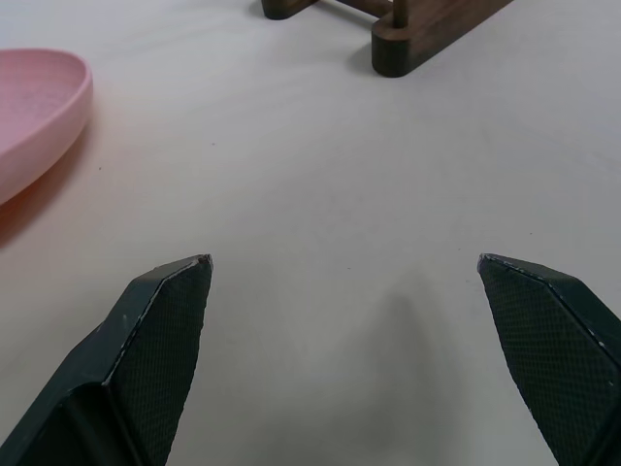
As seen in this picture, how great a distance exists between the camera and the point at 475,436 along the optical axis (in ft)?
0.321

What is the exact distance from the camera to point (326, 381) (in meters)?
0.112

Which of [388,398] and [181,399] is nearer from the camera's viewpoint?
[181,399]

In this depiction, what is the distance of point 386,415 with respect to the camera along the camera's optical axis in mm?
105

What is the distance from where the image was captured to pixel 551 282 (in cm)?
7.4

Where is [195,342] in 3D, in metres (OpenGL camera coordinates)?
(-0.026, -0.024, -0.087)

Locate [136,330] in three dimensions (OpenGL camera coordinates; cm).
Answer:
(-2.9, -1.6, -6.4)

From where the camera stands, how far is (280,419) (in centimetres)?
10.5

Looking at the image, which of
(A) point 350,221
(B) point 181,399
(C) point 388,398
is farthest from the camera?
(A) point 350,221

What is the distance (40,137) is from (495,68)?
8.17 inches

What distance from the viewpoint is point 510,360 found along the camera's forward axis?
8.7 cm

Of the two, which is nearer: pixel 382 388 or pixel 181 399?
pixel 181 399

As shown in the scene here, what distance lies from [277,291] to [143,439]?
0.071 meters

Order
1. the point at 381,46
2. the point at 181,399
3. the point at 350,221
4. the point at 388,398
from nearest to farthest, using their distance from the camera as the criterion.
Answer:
the point at 181,399 → the point at 388,398 → the point at 350,221 → the point at 381,46

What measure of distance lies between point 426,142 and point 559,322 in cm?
11.0

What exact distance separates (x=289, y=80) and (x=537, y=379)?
0.178 metres

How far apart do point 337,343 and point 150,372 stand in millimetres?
64

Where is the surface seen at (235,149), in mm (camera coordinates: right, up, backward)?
(-34, 40, -175)

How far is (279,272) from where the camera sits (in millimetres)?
135

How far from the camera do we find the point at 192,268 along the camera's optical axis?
0.294ft

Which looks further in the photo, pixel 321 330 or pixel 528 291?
pixel 321 330

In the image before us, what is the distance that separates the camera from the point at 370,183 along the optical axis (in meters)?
0.155

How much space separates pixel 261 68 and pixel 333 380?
17.1cm
